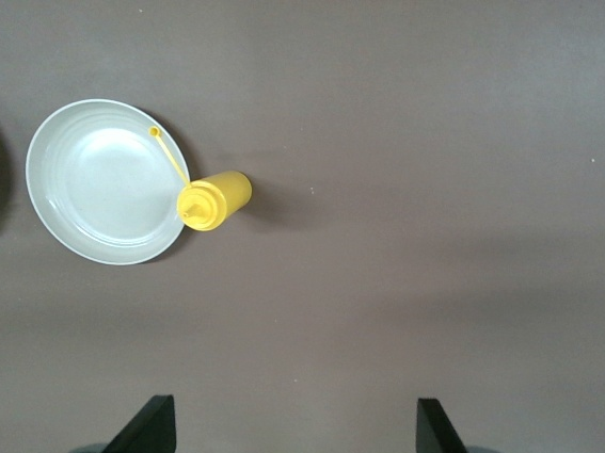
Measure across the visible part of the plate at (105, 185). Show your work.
Actual size ≈ 19.9 cm
Opposite edges: (97, 261), (114, 101)
Apparent size = √((114 - 97)² + (261 - 101)²) = 161 px
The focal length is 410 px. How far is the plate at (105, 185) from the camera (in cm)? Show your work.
Distance from the camera = focal length × actual size / apparent size = 410 × 19.9 / 161 = 50.7 cm
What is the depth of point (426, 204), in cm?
52.4
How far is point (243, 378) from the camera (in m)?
0.59
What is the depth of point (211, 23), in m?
0.47
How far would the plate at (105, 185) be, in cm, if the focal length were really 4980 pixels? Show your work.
Distance from the camera = focal length × actual size / apparent size = 4980 × 19.9 / 161 = 615.5 cm
